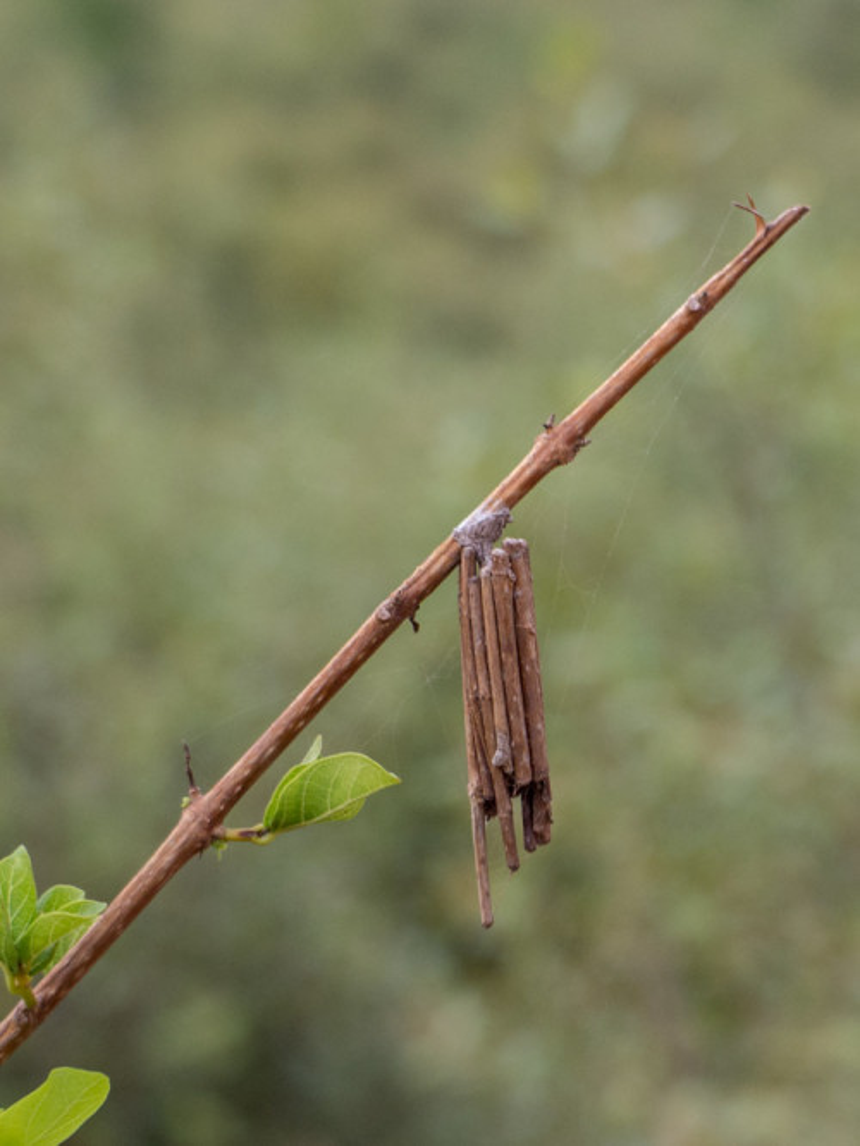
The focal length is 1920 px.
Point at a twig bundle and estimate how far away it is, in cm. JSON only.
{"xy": [501, 704], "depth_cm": 20.4}
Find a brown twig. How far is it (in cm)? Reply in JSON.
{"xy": [532, 696], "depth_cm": 20.5}
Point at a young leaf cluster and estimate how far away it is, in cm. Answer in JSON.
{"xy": [317, 794], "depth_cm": 20.4}
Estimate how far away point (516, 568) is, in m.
0.203
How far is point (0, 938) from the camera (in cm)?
20.6
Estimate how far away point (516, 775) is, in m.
0.203
